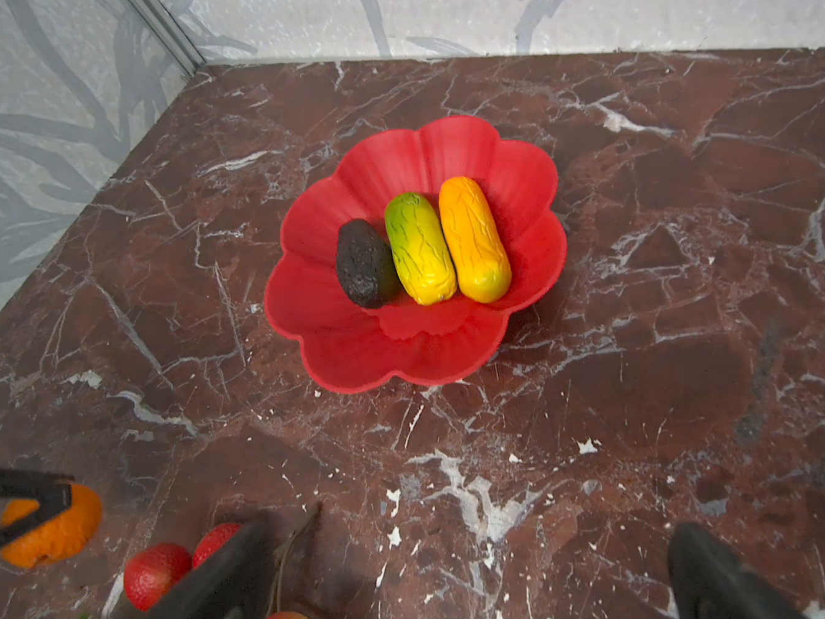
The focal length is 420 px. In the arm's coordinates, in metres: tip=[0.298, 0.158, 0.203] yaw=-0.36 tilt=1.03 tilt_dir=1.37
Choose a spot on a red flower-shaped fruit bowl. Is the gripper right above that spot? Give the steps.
Red flower-shaped fruit bowl: at (402, 347)
Where the gripper would land: (545, 560)
Offset right in the image ≈ -0.100 m
Offset up in the image ≈ 0.142 m
Image right, in the arm's axes = (cos(yaw), sin(yaw)) = (cos(-0.36), sin(-0.36)) = (0.936, -0.352)
Image up, in the arm's axes = (-sin(yaw), cos(yaw)) = (0.352, 0.936)
Move = offset right * image right + offset up * image up = -0.100 * (0.936, -0.352) + 0.142 * (0.352, 0.936) = (-0.044, 0.168) m
Target = tip + move = (0.298, 0.158) + (-0.044, 0.168) = (0.254, 0.326) m
Distance to move = sqrt((-0.044)^2 + 0.168^2) = 0.174 m
Lined up (within 0.02 m)? 0.174 >= 0.02, so no
